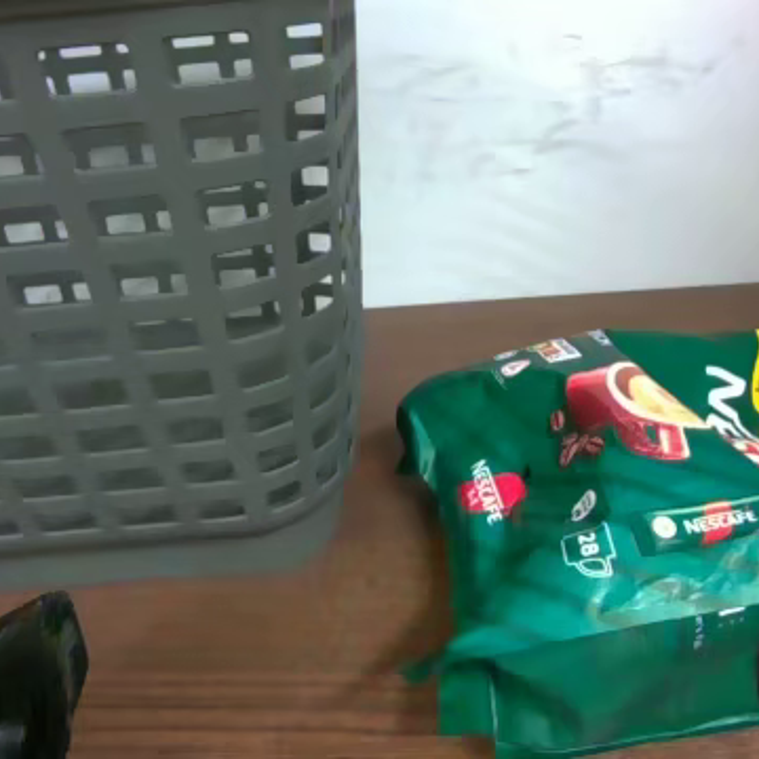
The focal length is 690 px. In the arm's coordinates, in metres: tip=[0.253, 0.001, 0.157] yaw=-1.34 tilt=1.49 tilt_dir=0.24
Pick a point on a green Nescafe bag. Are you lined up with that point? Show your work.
Green Nescafe bag: at (679, 536)
Going straight down, the gripper lands: below the image
Gap right in the image ≈ 0.079 m
Gap up in the image ≈ 0.108 m
Image right, in the arm's axes = (cos(yaw), sin(yaw)) = (cos(-1.34), sin(-1.34)) = (0.229, -0.973)
Image up, in the arm's axes = (-sin(yaw), cos(yaw)) = (0.973, 0.229)
Move = gap right × image right + gap up × image up = 0.079 × (0.229, -0.973) + 0.108 × (0.973, 0.229) = (0.123, -0.052) m
Goal = tip + move = (0.253, 0.001) + (0.123, -0.052) = (0.376, -0.051) m
Distance to move = √(0.123² + (-0.052)²) = 0.134 m
Lined up (within 0.02 m)? 0.134 ≥ 0.02, so no
